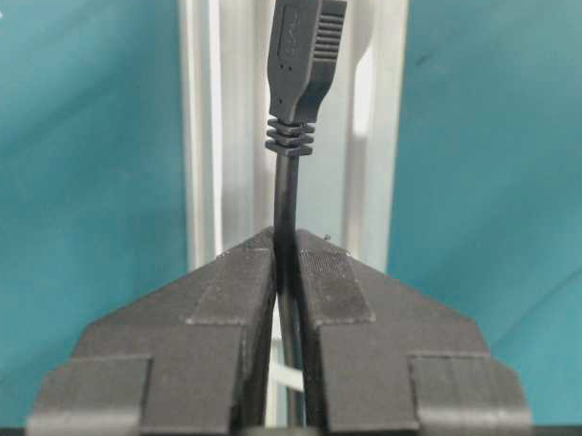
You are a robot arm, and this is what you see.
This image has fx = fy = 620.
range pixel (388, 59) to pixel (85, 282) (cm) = 11
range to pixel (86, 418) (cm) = 8
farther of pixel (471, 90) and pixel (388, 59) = pixel (471, 90)
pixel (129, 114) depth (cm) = 18
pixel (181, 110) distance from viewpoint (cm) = 18
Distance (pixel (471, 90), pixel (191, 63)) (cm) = 11
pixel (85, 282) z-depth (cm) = 19
